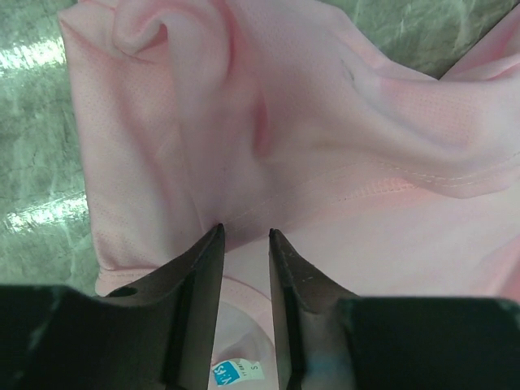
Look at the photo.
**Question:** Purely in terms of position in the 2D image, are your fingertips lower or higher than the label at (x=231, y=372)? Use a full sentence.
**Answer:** In the 2D image, the fingertips appear higher than the label at (x=231, y=372).

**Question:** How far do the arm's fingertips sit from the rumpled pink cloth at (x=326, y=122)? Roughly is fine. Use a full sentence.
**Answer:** From the fingertips, the distance to the rumpled pink cloth at (x=326, y=122) comes to 7 cm.

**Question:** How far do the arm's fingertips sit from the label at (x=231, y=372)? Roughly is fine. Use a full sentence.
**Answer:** From the fingertips, the distance to the label at (x=231, y=372) comes to 9 cm.

